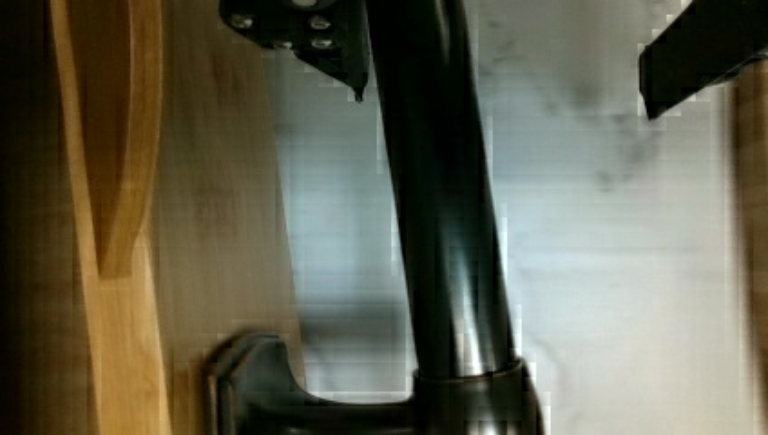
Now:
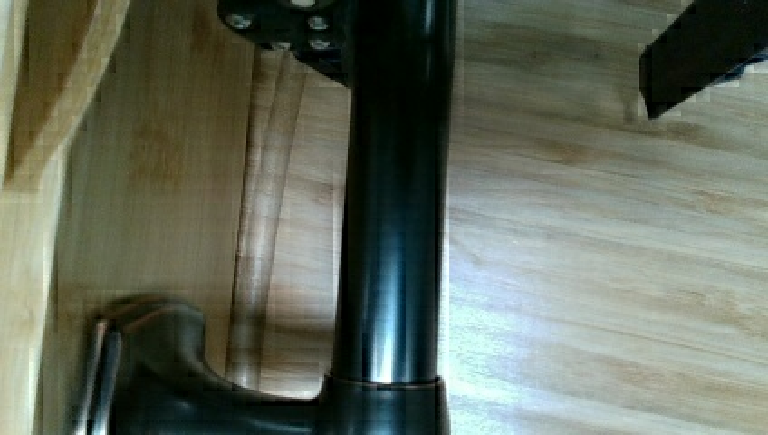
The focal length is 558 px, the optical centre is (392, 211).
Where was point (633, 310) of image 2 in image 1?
out of view
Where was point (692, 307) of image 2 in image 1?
out of view
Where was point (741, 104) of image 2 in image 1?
out of view
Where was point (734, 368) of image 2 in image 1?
out of view
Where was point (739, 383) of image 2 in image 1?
out of view
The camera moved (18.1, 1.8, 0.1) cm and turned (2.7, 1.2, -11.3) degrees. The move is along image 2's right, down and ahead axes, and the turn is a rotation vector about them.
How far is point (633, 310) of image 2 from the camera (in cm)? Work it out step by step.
Match in image 1: out of view, so can't triangulate
Estimated depth ≈ 18.2 cm
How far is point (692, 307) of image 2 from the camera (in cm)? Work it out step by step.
Match in image 1: out of view, so can't triangulate
Estimated depth ≈ 18.2 cm
